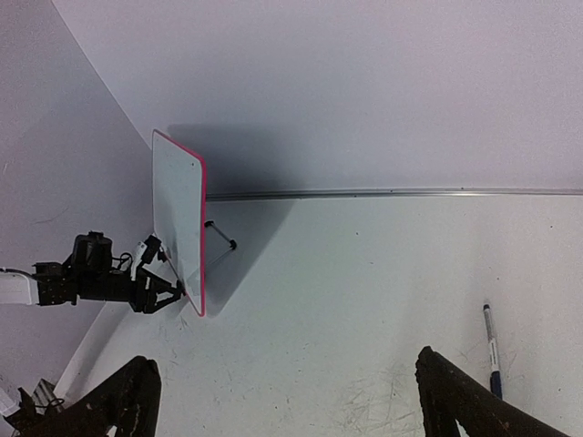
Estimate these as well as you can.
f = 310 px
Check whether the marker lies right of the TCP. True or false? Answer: True.
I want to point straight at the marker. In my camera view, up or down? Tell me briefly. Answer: Down in the wrist-cam view.
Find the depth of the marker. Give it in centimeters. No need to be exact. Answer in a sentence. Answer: The depth is 30 cm.
